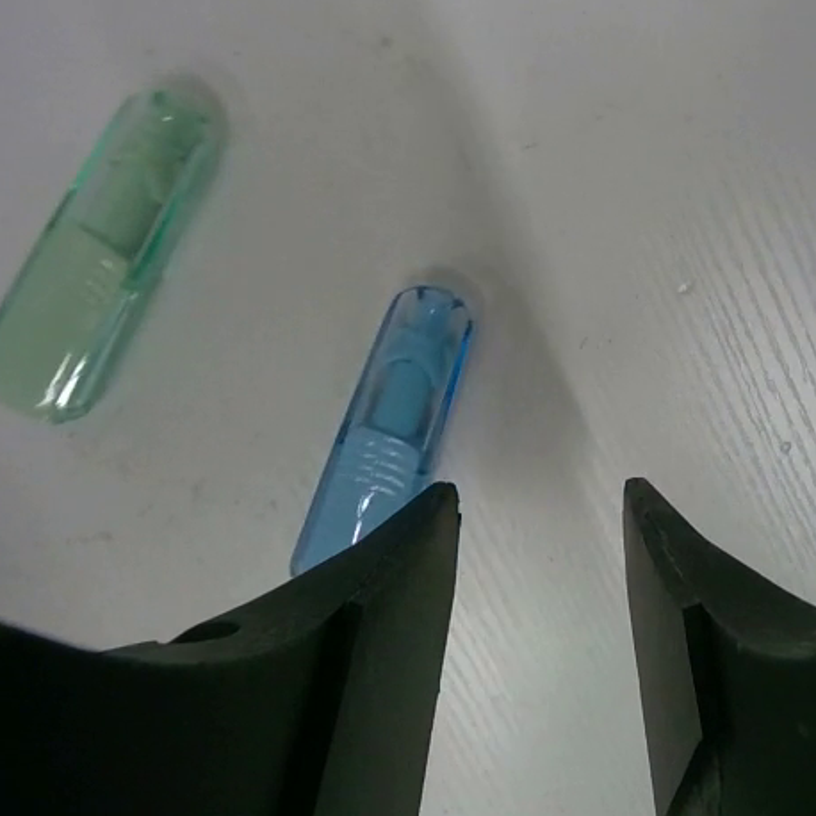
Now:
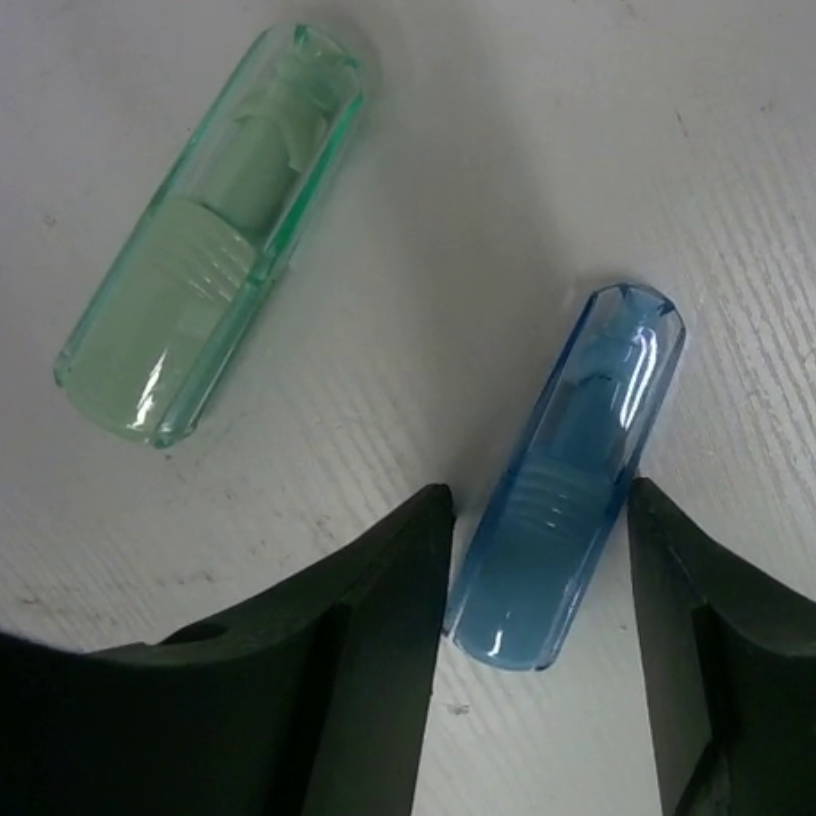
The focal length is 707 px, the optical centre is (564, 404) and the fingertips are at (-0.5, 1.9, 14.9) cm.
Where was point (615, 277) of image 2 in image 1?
[419, 282]
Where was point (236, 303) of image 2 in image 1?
[117, 309]
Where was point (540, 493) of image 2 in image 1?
[363, 459]
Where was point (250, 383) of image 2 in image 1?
[136, 373]
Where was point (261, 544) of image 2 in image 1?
[149, 508]
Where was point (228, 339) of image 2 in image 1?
[113, 336]
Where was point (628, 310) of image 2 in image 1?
[423, 307]
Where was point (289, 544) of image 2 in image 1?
[172, 507]
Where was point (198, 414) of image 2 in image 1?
[89, 396]
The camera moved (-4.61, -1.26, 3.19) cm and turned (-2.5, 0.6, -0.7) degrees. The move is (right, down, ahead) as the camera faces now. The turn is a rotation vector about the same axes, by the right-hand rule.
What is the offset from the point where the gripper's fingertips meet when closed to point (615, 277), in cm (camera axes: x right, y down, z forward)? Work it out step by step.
Match in image 1: (419, 282)
Lens distortion: small
With the camera's turn undone = (419, 282) rotated by (2.5, -0.6, 0.7) degrees = (412, 248)
Parallax in x = 412 - 615 = -203 px
Pixels from centre = 412 - 564 = -152 px
Depth = (focal length * move right - pixels from centre * move ahead) / parallax = (707 * (-4.61) - (-152) * 3.19) / (-203) = (-3259.27 - (-484.88)) / (-203) = -2774.39 / (-203) = 13.7 cm
Right of the camera = (x - centre x) * depth / focal length = (615 - 564) * 13.7 / 707 = 1.0 cm
Down from the camera = (y - centre y) * depth / focal length = (277 - 404) * 13.7 / 707 = -2.5 cm
Offset = (right, down, depth) - fingertips = (1.0, -2.5, 13.7) - (-0.5, 1.9, 14.9) = (1.5, -4.4, -1.2) cm
Would closing now pinch that exact spot? no
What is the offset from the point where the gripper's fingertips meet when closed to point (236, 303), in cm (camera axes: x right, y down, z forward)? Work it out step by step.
Match in image 1: (117, 309)
Lens distortion: small
With the camera's turn undone = (117, 309) rotated by (2.5, -0.6, 0.7) degrees = (105, 271)
Parallax in x = 105 - 236 = -131 px
Pixels from centre = 105 - 564 = -459 px
Depth = (focal length * move right - pixels from centre * move ahead) / parallax = (707 * (-4.61) - (-459) * 3.19) / (-131) = (-3259.27 - (-1464.21)) / (-131) = -1795.06 / (-131) = 13.7 cm
Right of the camera = (x - centre x) * depth / focal length = (236 - 564) * 13.7 / 707 = -6.4 cm
Down from the camera = (y - centre y) * depth / focal length = (303 - 404) * 13.7 / 707 = -2.0 cm
Offset = (right, down, depth) - fingertips = (-6.4, -2.0, 13.7) - (-0.5, 1.9, 14.9) = (-5.9, -3.9, -1.2) cm
Would closing now pinch that exact spot? no
